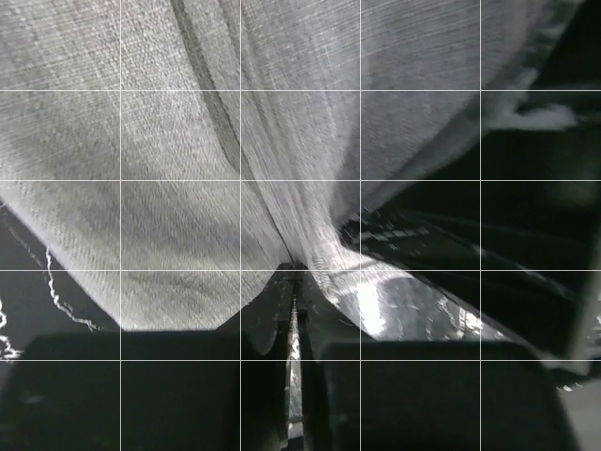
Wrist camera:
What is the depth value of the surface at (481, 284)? 101 millimeters
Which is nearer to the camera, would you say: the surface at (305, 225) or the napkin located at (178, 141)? the napkin located at (178, 141)
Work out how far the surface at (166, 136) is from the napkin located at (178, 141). 4 millimeters
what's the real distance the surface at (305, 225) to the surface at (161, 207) 52 millimeters
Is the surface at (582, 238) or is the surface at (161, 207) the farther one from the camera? the surface at (161, 207)
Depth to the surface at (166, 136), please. 113 millimeters
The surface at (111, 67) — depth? 101 millimeters
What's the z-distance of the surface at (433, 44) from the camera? 110 millimeters
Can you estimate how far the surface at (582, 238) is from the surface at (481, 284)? 30 millimeters
